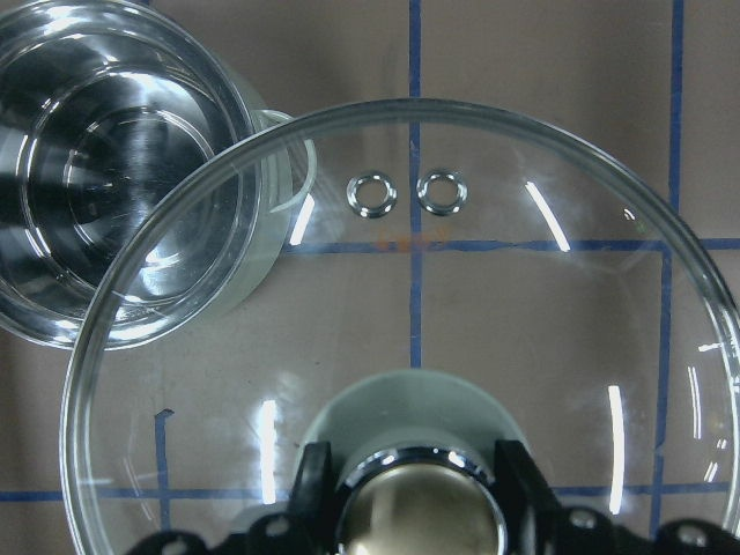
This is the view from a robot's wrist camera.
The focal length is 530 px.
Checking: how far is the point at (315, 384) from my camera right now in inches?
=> around 20 inches
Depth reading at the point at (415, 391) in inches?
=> around 6 inches
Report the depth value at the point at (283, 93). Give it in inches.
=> around 19 inches
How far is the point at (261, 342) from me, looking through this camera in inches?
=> around 20 inches
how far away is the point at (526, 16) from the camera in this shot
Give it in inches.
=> around 19 inches
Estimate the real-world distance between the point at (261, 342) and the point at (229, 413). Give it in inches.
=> around 3 inches
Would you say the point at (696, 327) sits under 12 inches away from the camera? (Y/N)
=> N
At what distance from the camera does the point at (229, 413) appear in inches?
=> around 20 inches
